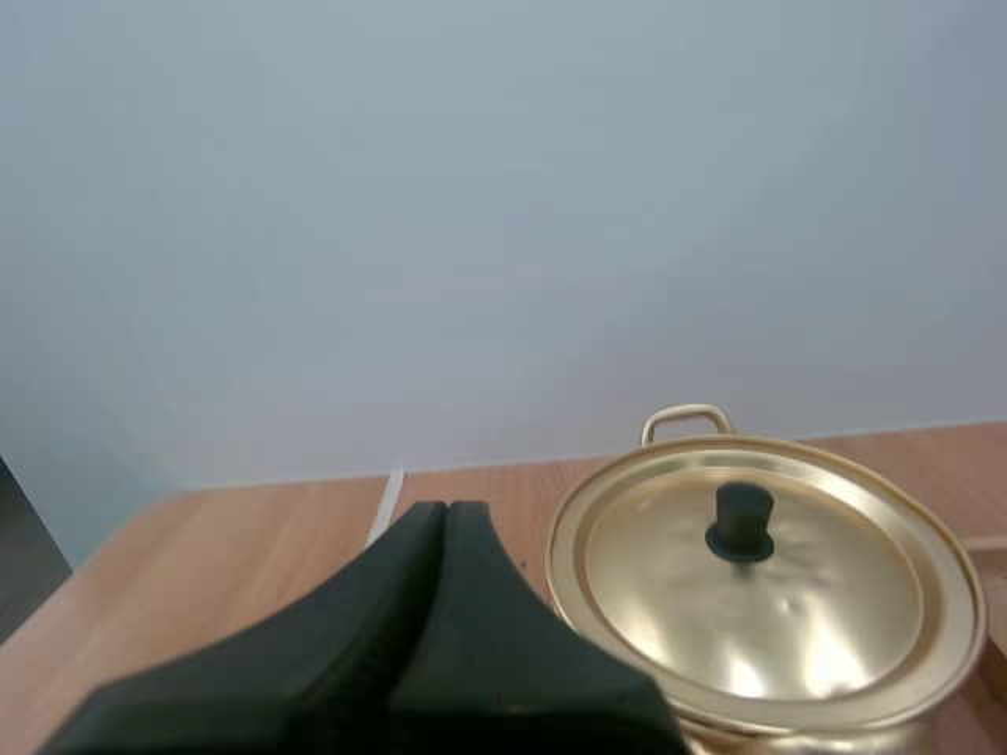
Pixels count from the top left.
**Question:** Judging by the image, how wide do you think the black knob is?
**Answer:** 22 millimeters

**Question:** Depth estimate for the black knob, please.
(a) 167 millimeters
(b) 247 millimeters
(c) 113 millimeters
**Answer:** b

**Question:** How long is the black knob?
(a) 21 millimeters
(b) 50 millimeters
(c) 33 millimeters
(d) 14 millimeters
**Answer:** c

